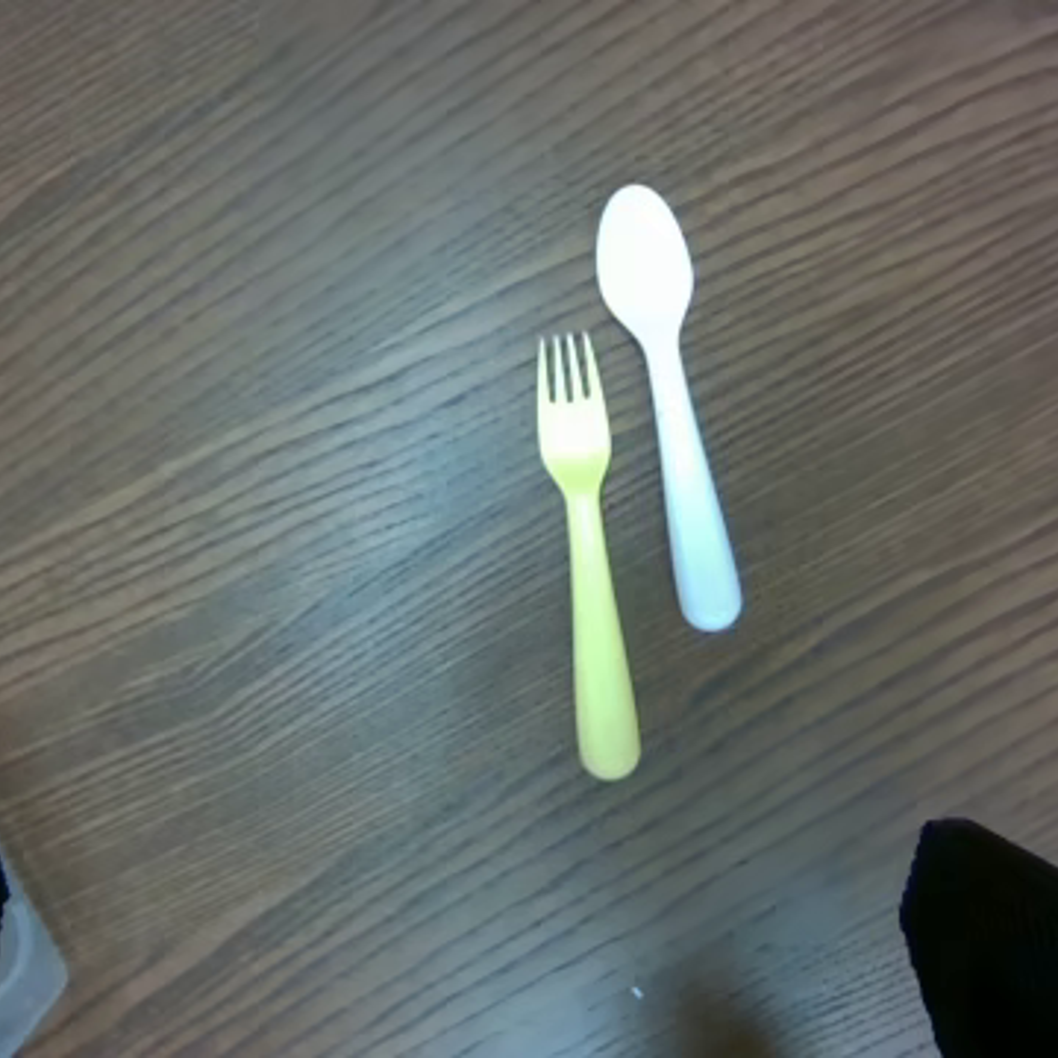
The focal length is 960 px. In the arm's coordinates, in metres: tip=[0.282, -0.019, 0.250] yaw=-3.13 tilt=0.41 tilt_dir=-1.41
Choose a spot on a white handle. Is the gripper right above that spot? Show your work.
White handle: at (697, 530)
Where the gripper would land: (486, 605)
Offset right in the picture ≈ 0.075 m
Offset up in the picture ≈ 0.028 m
Picture right, in the arm's axes = (cos(yaw), sin(yaw)) = (cos(-3.13), sin(-3.13)) = (-1.000, -0.012)
Picture up, in the arm's axes = (-sin(yaw), cos(yaw)) = (0.012, -1.000)
Move = offset right * picture right + offset up * picture up = 0.075 * (-1.000, -0.012) + 0.028 * (0.012, -1.000) = (-0.075, -0.029) m
Goal = tip + move = (0.282, -0.019) + (-0.075, -0.029) = (0.207, -0.048) m
Distance to move = sqrt((-0.075)^2 + (-0.029)^2) = 0.080 m
Lined up (within 0.02 m)? 0.080 >= 0.02, so no
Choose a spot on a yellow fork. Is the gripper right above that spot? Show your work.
Yellow fork: at (574, 421)
Where the gripper would land: (486, 605)
Offset right in the picture ≈ 0.031 m
Offset up in the picture ≈ 0.068 m
Picture right, in the arm's axes = (cos(yaw), sin(yaw)) = (cos(-3.13), sin(-3.13)) = (-1.000, -0.012)
Picture up, in the arm's axes = (-sin(yaw), cos(yaw)) = (0.012, -1.000)
Move = offset right * picture right + offset up * picture up = 0.031 * (-1.000, -0.012) + 0.068 * (0.012, -1.000) = (-0.030, -0.068) m
Goal = tip + move = (0.282, -0.019) + (-0.030, -0.068) = (0.252, -0.087) m
Distance to move = sqrt((-0.030)^2 + (-0.068)^2) = 0.074 m
Lined up (within 0.02 m)? 0.074 >= 0.02, so no
